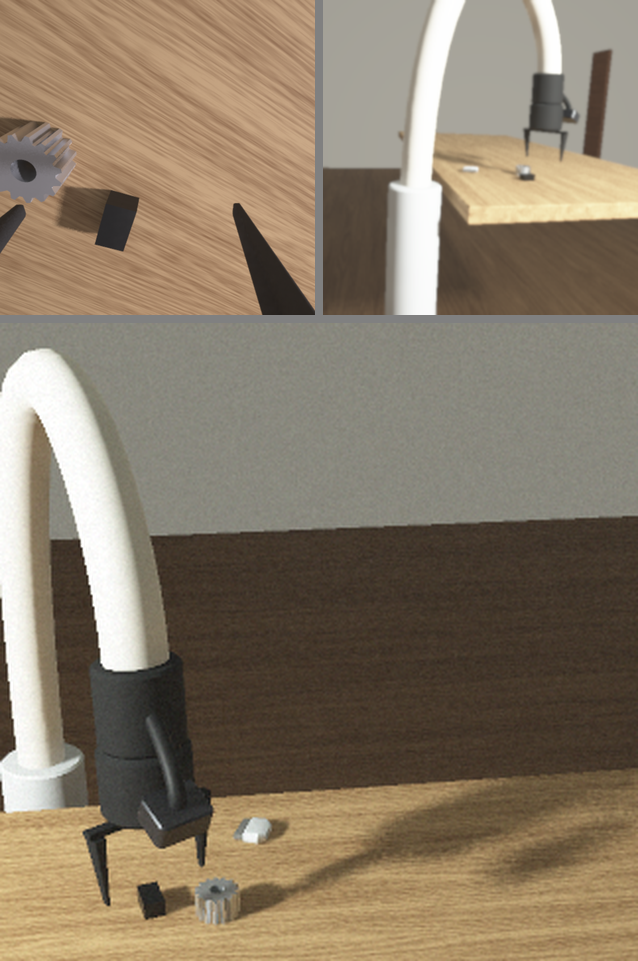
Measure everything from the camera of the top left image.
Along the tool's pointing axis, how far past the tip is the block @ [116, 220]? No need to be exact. approximately 3 centimeters
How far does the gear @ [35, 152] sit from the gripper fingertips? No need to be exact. approximately 6 centimeters
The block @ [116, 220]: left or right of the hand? left
